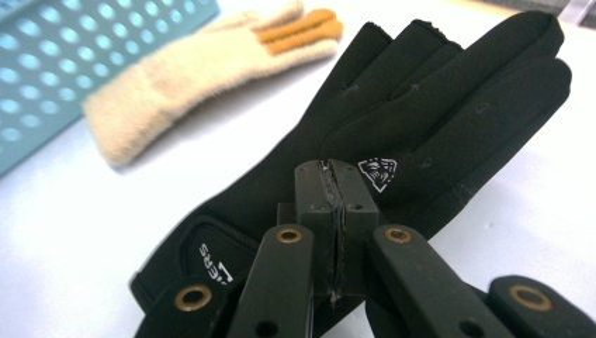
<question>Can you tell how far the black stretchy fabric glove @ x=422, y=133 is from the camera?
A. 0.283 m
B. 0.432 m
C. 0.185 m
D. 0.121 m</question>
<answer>D</answer>
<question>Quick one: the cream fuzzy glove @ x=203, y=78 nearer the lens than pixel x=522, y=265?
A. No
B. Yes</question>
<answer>A</answer>
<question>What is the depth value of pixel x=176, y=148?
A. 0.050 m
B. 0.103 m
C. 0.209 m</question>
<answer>C</answer>
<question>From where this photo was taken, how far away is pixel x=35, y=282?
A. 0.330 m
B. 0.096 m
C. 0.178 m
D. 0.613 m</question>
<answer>C</answer>
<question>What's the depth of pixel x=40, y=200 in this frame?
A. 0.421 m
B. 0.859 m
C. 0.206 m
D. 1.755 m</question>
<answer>C</answer>
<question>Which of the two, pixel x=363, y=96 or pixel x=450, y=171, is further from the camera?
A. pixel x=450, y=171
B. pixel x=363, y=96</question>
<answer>B</answer>
